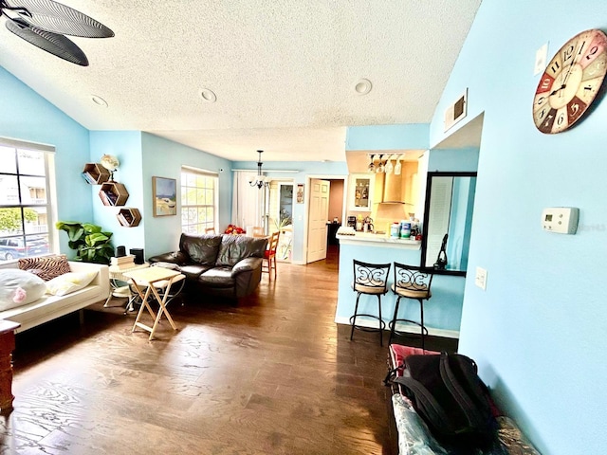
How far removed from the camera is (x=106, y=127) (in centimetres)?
362

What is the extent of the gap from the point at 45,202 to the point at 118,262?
1.22 meters

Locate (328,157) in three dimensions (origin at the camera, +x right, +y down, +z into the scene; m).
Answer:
(0.53, -1.48, 5.35)

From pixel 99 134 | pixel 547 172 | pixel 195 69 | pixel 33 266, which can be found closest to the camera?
pixel 547 172

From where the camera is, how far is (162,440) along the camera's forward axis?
1.59 metres

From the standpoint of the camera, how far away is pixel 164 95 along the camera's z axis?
287cm

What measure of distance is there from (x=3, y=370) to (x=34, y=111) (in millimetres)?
3029

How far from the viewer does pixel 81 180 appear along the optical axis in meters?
3.68

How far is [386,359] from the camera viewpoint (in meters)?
2.49

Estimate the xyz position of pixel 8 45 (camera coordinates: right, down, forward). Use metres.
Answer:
(-2.93, -1.80, 2.51)

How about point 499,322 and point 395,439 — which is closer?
point 499,322

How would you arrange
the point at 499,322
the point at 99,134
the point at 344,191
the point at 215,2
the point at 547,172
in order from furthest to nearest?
the point at 344,191
the point at 99,134
the point at 215,2
the point at 499,322
the point at 547,172

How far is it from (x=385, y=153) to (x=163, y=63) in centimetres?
259

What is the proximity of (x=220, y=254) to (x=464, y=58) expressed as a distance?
401 centimetres

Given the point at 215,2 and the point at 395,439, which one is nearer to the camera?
the point at 395,439

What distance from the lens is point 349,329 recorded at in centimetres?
309

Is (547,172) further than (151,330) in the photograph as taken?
No

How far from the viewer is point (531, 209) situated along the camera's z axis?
3.49 ft

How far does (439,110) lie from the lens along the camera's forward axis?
2.52m

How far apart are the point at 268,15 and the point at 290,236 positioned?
4.85 meters

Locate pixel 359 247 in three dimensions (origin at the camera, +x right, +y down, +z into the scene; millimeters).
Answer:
(691, 250, 3094)

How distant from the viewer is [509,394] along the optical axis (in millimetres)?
1144

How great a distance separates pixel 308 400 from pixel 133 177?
145 inches
